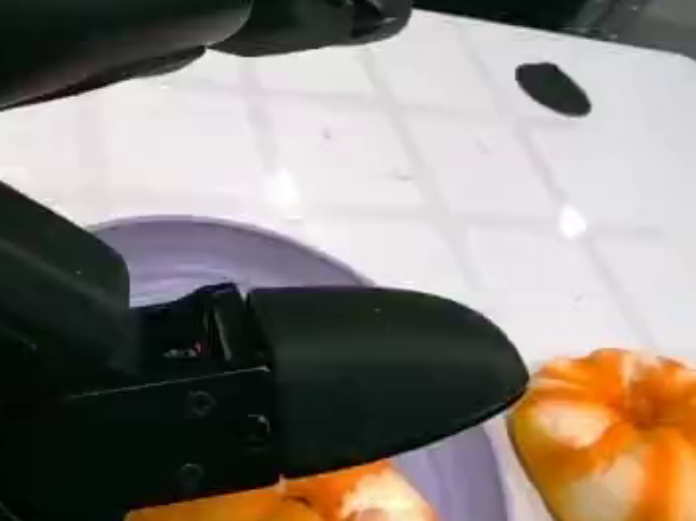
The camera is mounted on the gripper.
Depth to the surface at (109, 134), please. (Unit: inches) About 14.1 inches
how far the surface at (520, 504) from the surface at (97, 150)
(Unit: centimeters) About 23.5 centimeters
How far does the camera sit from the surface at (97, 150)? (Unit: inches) About 13.7 inches
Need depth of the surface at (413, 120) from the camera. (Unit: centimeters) About 45.6 centimeters
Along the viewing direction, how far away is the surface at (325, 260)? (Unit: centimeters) About 31.1 centimeters
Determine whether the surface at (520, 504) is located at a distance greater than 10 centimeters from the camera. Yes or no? Yes
